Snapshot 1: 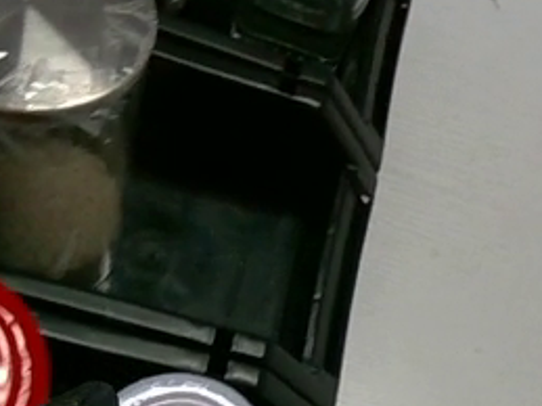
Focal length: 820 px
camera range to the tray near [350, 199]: 371 mm
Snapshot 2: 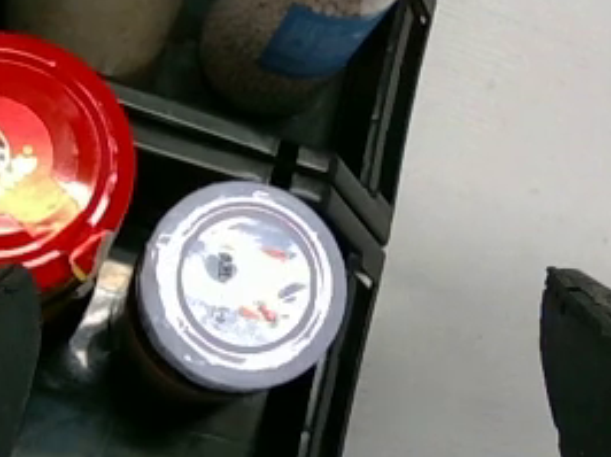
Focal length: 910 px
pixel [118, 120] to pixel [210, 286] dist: 59 mm
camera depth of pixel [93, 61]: 321 mm
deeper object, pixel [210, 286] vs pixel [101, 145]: pixel [210, 286]
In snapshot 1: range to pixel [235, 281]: 383 mm
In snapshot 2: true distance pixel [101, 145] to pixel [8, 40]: 35 mm
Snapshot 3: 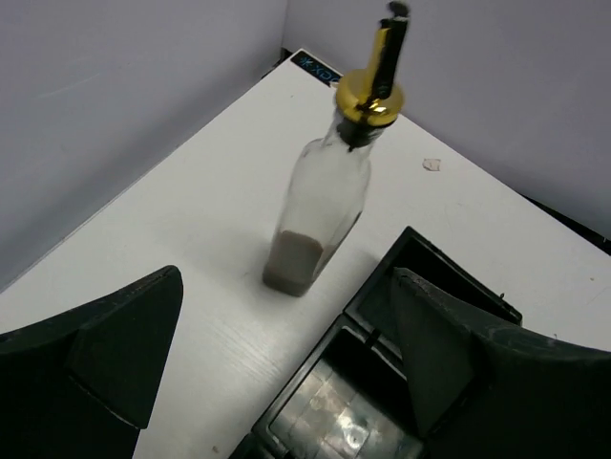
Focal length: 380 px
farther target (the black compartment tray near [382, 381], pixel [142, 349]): the black compartment tray near [382, 381]
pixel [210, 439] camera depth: 335 mm
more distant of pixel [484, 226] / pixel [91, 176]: pixel [484, 226]
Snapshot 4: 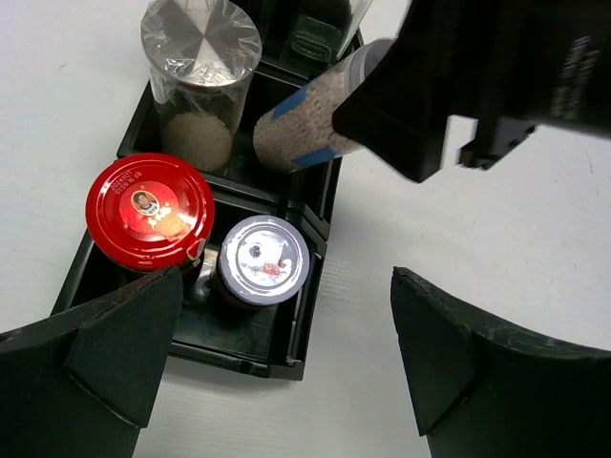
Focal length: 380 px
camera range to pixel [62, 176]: 321 mm
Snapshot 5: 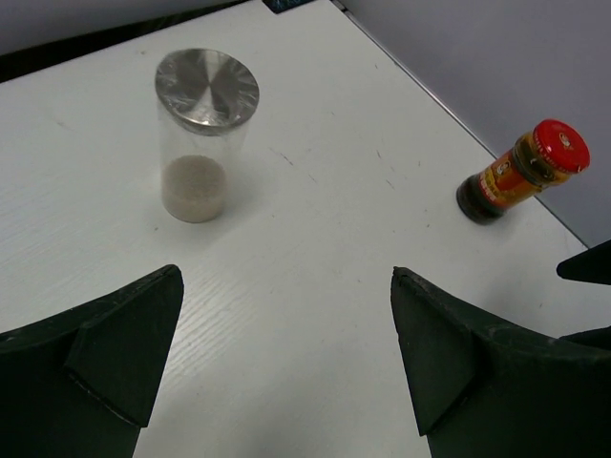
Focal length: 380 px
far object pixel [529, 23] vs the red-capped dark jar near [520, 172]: pixel [529, 23]
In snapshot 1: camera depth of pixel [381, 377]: 380 mm
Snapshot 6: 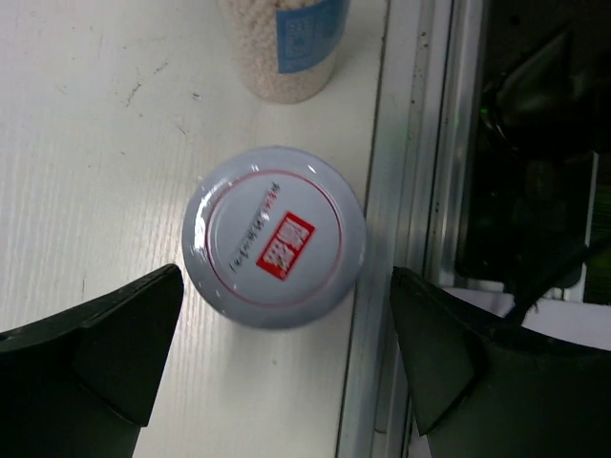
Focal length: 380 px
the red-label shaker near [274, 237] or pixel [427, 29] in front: the red-label shaker near [274, 237]
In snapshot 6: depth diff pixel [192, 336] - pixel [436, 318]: 116 mm
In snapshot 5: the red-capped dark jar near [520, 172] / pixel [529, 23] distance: 230 mm
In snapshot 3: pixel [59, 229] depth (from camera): 416 mm
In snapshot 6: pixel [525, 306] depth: 208 mm
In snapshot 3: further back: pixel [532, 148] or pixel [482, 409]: pixel [532, 148]
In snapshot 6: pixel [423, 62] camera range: 220 mm
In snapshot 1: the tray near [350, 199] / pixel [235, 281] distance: 65 mm
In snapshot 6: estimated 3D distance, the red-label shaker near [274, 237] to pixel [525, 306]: 166 mm
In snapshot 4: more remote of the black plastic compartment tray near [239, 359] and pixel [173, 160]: the black plastic compartment tray near [239, 359]
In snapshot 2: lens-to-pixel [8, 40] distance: 218 mm
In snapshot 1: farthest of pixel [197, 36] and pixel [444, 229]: pixel [444, 229]
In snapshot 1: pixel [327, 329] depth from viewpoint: 347 mm
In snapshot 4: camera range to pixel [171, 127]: 261 mm
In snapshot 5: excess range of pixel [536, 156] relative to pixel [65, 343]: 307 mm
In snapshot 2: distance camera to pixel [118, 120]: 221 mm
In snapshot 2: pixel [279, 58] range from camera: 321 mm
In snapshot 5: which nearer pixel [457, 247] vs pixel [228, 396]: pixel [228, 396]
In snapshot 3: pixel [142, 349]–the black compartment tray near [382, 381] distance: 279 mm
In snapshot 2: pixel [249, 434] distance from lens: 342 mm
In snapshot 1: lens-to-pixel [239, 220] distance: 398 mm
